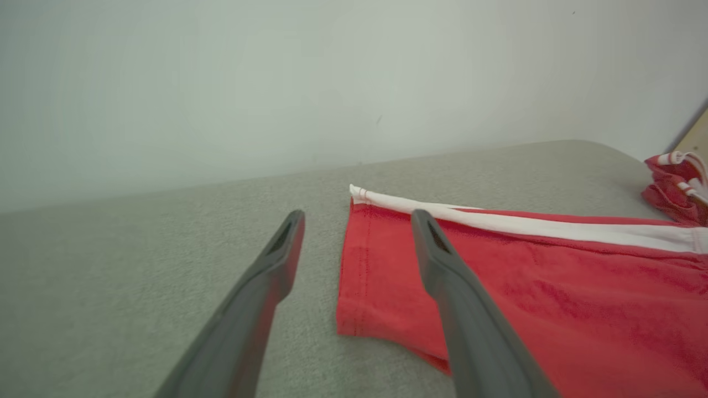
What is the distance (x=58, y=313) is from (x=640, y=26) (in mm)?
1026

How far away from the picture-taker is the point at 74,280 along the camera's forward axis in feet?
0.597

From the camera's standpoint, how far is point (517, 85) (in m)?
0.531

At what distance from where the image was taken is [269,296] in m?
0.075

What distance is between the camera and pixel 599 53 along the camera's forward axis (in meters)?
0.556

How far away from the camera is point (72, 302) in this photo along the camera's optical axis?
16.8 cm

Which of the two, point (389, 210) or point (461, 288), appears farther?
point (389, 210)

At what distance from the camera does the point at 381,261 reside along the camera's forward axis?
20.4 centimetres

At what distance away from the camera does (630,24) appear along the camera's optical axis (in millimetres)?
538

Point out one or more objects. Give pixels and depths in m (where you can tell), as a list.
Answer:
- garment [553, 287]: 0.183 m
- jersey [671, 188]

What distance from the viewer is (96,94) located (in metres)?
0.319

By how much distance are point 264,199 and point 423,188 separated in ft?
0.560

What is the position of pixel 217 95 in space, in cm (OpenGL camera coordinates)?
(-18.2, 13.3, -36.6)

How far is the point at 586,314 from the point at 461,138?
1.466 ft

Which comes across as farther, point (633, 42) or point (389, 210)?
point (633, 42)

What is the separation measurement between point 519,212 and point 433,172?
10.6 centimetres

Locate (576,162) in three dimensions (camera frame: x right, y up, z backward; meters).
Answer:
(0.348, 0.047, -0.405)

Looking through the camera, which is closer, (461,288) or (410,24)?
(461,288)
